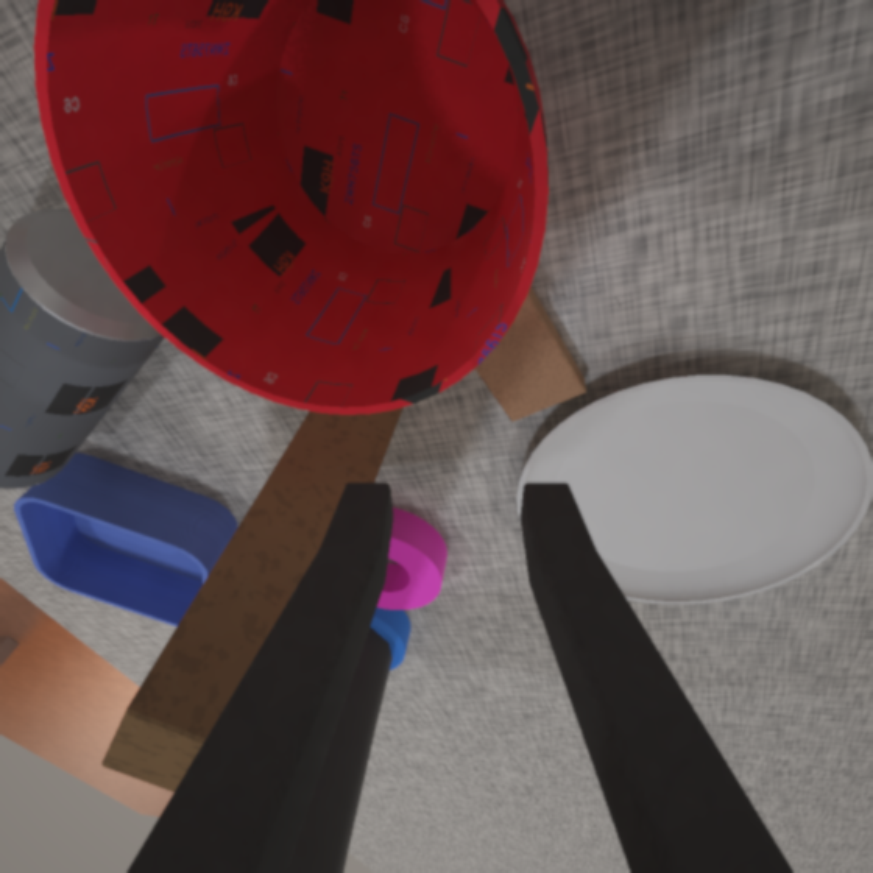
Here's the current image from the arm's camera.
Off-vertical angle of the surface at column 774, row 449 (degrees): 90°
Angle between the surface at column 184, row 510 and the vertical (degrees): 0°
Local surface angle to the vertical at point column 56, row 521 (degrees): 0°
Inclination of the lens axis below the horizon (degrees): 49°
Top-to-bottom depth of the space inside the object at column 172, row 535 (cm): 3cm
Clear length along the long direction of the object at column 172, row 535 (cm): 10cm
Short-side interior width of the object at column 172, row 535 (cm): 9cm
